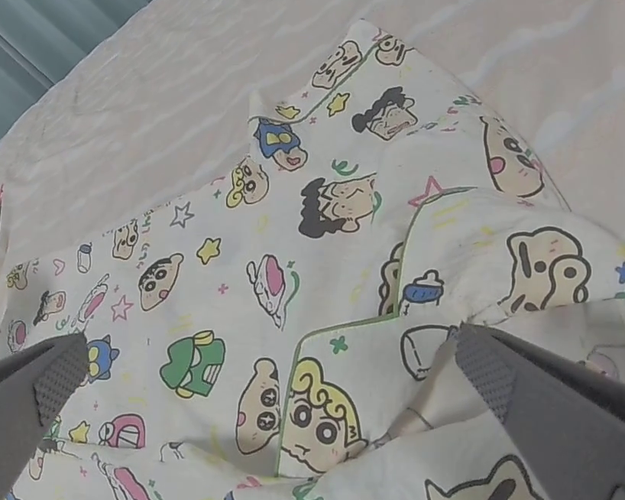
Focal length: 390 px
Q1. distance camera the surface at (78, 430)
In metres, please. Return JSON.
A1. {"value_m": 0.276}

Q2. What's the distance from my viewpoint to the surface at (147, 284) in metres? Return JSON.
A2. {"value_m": 0.314}

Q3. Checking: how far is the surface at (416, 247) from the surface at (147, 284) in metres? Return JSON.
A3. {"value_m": 0.227}

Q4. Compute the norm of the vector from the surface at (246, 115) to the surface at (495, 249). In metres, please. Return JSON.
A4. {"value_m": 0.275}

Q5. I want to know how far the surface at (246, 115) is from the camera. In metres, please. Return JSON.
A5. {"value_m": 0.365}

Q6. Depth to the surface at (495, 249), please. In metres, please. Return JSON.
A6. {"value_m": 0.171}

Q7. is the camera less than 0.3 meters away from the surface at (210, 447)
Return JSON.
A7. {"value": true}

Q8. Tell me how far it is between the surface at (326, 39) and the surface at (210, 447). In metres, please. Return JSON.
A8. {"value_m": 0.354}

